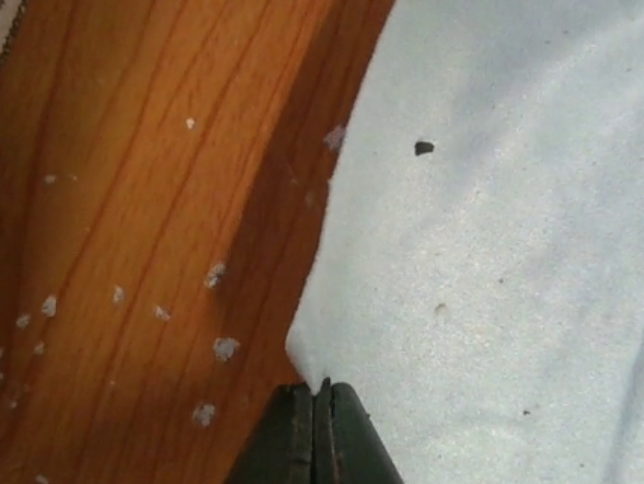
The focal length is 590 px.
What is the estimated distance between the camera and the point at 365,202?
0.113 meters

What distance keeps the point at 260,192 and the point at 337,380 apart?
0.038m

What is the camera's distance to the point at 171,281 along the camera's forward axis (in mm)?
111

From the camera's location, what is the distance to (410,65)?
11.5 centimetres

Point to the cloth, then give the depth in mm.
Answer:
(579, 219), 114 mm

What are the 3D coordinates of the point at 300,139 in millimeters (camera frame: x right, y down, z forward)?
(-4, -20, 114)

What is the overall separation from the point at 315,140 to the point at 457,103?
0.094 ft

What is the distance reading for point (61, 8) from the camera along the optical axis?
11.4 cm

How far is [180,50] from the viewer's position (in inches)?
4.51

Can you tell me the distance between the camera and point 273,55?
0.378 feet

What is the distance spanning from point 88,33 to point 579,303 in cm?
10.9

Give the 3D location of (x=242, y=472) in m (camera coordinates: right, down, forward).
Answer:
(-0.009, 0.025, 0.066)

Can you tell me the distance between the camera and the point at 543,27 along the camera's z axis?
4.59 inches

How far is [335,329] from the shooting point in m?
0.111

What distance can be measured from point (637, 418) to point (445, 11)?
0.281 feet
